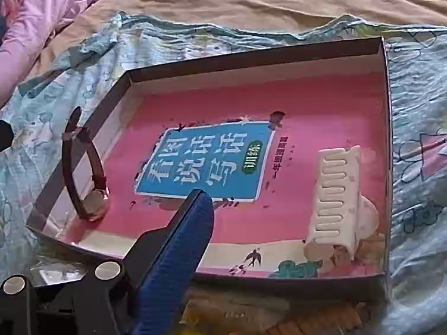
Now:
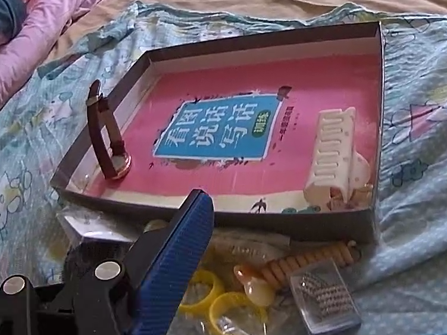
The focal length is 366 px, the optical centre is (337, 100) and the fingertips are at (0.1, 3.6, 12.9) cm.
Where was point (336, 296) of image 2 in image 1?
out of view
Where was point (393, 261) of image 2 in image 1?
[407, 325]
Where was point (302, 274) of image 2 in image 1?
out of view
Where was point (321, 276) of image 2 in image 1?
out of view
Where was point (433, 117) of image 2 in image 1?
out of view
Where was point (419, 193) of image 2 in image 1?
[435, 242]
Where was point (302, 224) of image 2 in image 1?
[303, 288]
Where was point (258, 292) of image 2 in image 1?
out of view
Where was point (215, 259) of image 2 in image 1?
[206, 322]
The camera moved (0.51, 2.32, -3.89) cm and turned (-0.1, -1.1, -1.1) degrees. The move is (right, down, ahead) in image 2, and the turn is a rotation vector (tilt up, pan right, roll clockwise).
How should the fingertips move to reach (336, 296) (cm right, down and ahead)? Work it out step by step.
Match in image 1: out of view, so can't triangulate
Depth by eye: about 18.5 cm
Right of the camera: about -0.1 cm
Down from the camera: about 11.0 cm
Offset = (right, down, depth) - fingertips = (-0.1, 11.0, 18.5) - (0.1, 3.6, 12.9) = (-0.2, 7.4, 5.6) cm
Is that point where the fingertips would close? no
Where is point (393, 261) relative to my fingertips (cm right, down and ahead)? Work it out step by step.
Match in image 1: (407, 325)
Lens distortion: too large to triangulate
Depth by eye: about 20.8 cm
Right of the camera: about 3.4 cm
Down from the camera: about 9.9 cm
Offset = (right, down, depth) - fingertips = (3.4, 9.9, 20.8) - (0.1, 3.6, 12.9) = (3.3, 6.3, 7.9) cm
Is that point where the fingertips would close? no
